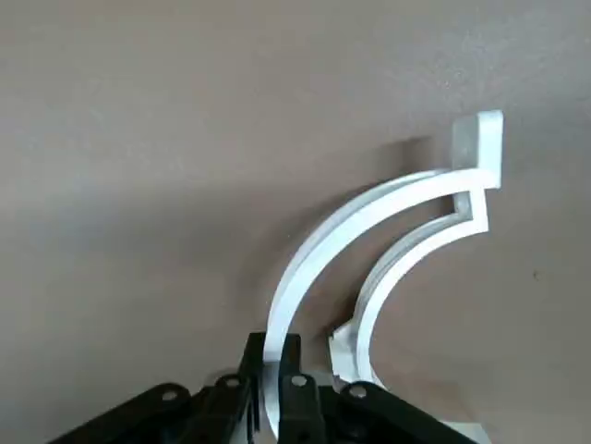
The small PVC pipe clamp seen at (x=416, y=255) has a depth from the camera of 16 cm.
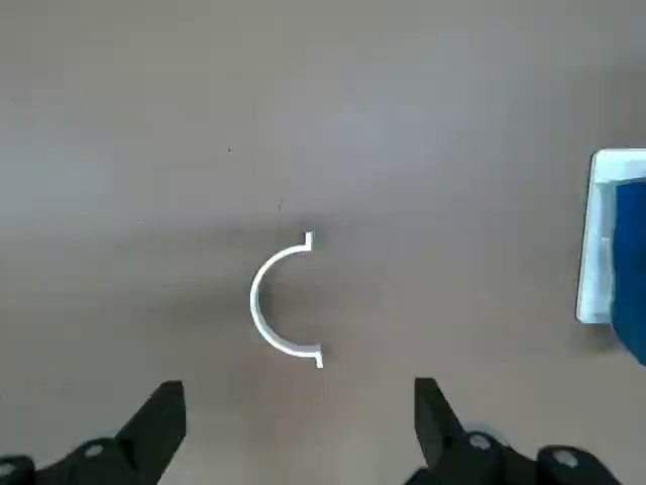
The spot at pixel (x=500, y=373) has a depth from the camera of 57 cm.
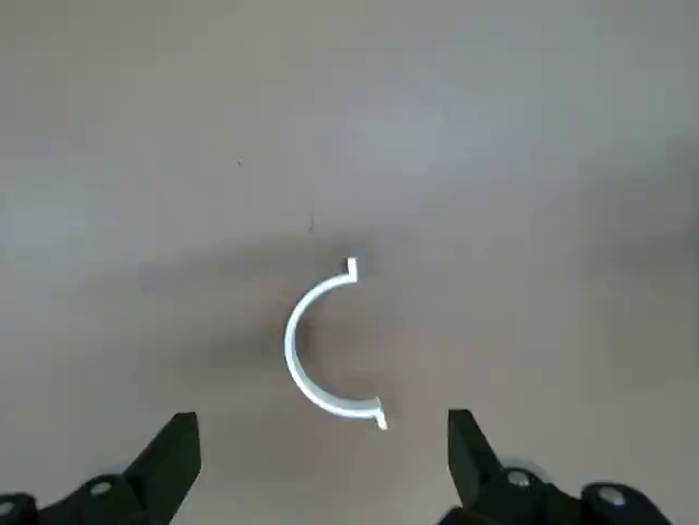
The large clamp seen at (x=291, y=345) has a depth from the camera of 46 cm.
